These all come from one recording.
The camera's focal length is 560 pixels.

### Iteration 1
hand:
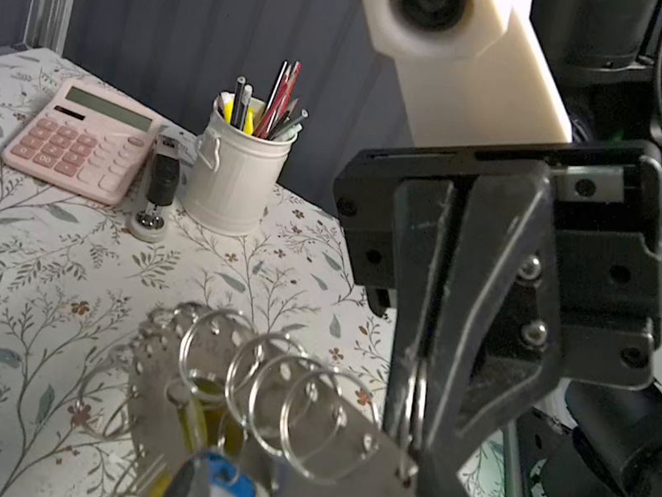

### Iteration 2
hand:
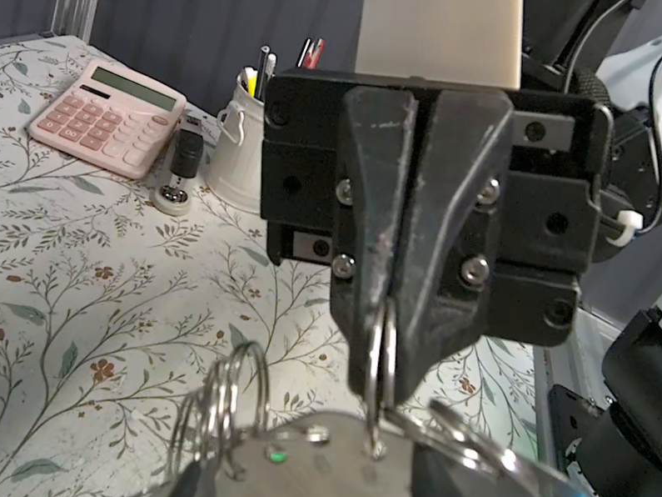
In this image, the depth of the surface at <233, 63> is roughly seventy-five centimetres.
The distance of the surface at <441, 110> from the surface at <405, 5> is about three centimetres.
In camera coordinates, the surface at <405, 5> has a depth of sixteen centimetres.
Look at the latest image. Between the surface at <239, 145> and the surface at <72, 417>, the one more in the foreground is the surface at <72, 417>.
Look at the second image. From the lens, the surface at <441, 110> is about fifteen centimetres away.
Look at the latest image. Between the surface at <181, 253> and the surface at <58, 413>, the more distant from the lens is the surface at <181, 253>.
